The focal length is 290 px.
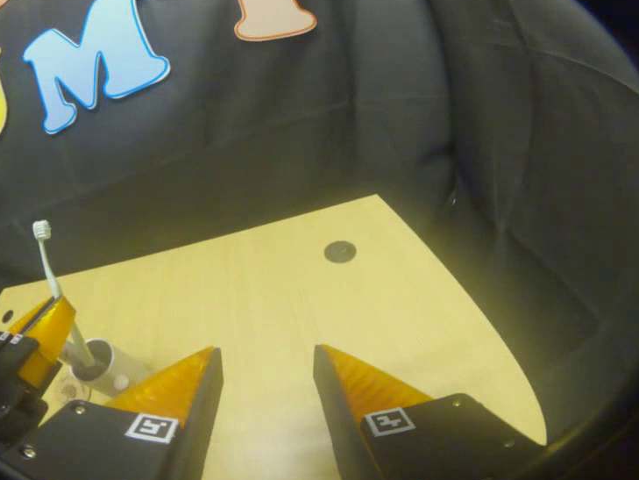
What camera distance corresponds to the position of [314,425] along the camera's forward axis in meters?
0.260

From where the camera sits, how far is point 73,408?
0.049m

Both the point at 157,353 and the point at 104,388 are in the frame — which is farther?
the point at 157,353

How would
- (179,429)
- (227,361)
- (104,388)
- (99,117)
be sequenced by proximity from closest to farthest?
(179,429), (104,388), (227,361), (99,117)

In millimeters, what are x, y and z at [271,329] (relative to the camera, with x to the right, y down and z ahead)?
(-63, 140, 379)

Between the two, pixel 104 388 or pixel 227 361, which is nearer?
pixel 104 388

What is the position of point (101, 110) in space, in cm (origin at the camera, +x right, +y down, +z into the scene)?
(-40.4, -30.0, 38.9)

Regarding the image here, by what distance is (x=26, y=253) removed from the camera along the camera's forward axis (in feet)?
1.678

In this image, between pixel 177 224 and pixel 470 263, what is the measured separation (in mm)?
705

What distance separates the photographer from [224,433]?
245 mm

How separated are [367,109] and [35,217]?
0.861 metres

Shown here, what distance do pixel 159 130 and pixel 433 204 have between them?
0.651 m

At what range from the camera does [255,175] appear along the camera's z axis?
558mm

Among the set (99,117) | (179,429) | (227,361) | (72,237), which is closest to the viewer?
(179,429)

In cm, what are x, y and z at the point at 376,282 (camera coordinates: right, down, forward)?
(9.0, 7.1, 43.4)

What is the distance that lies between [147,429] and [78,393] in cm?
39.1

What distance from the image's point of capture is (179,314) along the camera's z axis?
1.325 feet

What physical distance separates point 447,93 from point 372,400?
26.68 inches

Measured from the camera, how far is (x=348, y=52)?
1.515 feet

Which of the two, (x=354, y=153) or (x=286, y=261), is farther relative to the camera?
(x=354, y=153)

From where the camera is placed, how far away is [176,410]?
0.073 m

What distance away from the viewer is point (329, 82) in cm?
49.5

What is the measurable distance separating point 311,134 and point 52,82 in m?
0.592
